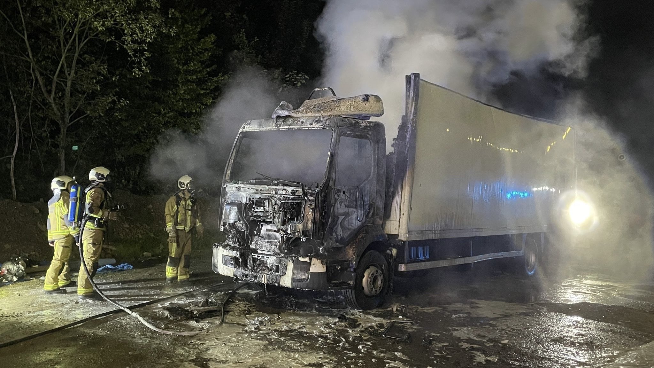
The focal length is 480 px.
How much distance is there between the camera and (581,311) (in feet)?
23.5

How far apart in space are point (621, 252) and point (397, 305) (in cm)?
1227

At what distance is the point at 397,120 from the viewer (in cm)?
723

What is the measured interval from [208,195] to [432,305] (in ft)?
34.8

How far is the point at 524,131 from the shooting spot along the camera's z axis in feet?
32.2

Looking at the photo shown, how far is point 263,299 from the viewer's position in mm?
6949

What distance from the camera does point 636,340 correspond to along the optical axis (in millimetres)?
5758

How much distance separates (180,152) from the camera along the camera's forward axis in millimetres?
14836

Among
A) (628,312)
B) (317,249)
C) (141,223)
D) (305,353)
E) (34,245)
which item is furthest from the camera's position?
(141,223)

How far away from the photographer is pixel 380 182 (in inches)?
263

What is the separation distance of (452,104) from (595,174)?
12.9 metres

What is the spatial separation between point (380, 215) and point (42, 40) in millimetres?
9542

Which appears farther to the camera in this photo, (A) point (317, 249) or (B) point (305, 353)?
(A) point (317, 249)

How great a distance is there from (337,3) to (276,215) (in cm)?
696

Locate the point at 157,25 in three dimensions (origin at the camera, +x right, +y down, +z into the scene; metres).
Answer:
(-4.06, -3.78, 11.58)

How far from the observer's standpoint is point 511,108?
16.8 metres

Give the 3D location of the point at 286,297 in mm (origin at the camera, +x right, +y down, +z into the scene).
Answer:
(-600, 1663, 7109)

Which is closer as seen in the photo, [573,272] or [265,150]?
[265,150]

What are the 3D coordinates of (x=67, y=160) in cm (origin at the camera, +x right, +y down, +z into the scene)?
(-754, -69, 1409)

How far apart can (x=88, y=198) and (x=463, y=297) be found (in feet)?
19.4

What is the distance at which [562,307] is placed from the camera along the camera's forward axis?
7.40 meters

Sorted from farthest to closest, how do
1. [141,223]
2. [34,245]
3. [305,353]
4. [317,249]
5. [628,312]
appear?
[141,223] > [34,245] > [628,312] > [317,249] > [305,353]

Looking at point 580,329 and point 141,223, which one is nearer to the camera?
point 580,329
